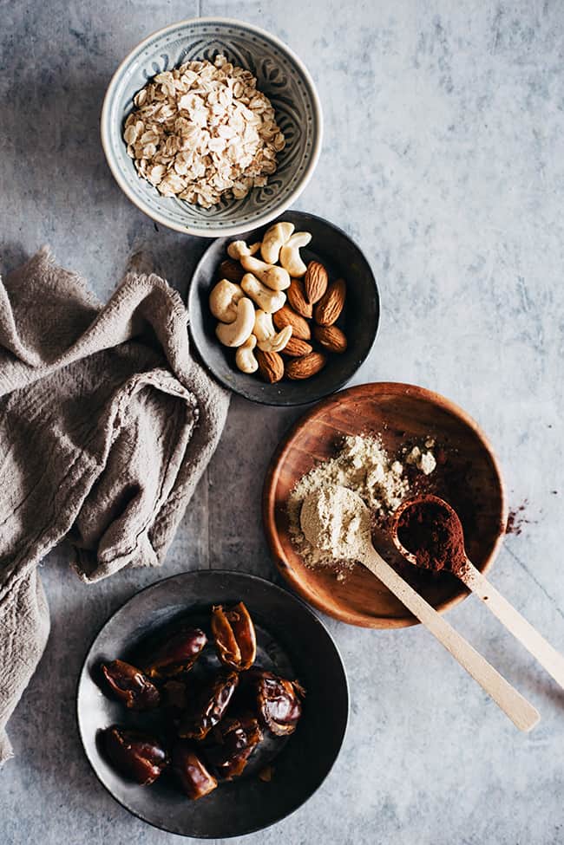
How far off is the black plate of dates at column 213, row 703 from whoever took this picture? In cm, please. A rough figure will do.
about 65 centimetres
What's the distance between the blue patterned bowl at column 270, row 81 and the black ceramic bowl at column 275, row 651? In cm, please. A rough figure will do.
about 32 centimetres
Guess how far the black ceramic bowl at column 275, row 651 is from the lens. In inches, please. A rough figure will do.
about 27 inches
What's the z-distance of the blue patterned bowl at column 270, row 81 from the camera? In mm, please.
about 647 millimetres
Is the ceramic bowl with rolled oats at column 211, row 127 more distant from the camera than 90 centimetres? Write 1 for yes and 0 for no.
0
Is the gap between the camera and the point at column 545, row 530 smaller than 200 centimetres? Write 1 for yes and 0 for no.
1
